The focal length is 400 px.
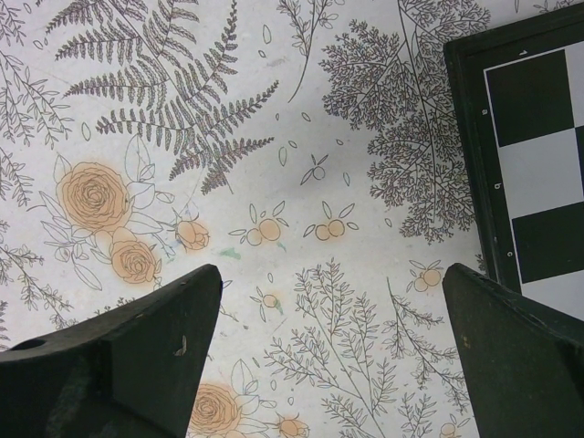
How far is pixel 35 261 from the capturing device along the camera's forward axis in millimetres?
245

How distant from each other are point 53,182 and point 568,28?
268 mm

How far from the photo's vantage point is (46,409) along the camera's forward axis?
65 millimetres

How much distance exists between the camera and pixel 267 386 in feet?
0.810

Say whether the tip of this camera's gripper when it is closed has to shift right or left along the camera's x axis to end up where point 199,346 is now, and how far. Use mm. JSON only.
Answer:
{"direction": "left", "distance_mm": 44}

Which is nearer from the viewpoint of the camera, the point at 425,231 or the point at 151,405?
the point at 151,405

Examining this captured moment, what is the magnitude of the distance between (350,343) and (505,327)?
15.0cm

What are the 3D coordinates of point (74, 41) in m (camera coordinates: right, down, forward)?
(-0.109, -0.089, 0.211)

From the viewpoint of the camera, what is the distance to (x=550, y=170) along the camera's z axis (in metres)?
0.174

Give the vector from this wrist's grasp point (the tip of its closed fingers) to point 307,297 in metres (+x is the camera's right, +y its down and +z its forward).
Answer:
(-0.006, 0.026, 0.080)

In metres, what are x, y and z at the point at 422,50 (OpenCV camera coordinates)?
(0.064, -0.083, 0.188)

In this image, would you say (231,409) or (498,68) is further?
(231,409)

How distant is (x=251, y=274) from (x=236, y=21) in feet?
0.434

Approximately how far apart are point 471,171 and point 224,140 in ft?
0.412

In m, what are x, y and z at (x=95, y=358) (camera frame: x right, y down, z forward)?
(-0.036, 0.026, 0.076)

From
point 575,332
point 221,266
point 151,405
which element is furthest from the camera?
point 221,266

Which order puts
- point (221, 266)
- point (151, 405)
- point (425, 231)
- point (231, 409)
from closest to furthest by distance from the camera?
point (151, 405), point (425, 231), point (221, 266), point (231, 409)

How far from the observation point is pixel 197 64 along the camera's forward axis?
8.07 inches

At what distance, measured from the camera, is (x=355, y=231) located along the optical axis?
215 millimetres

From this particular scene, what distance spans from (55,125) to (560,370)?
0.807 feet

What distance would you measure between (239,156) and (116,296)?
0.113 m

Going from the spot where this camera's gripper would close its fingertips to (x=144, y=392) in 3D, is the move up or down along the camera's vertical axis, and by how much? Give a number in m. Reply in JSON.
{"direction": "down", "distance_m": 0.020}

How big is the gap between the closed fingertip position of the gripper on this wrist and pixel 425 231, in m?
0.085

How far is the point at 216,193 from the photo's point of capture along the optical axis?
22.0 centimetres

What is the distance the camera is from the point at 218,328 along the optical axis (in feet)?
0.791

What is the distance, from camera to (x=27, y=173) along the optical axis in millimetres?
232

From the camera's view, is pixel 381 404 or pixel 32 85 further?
pixel 381 404
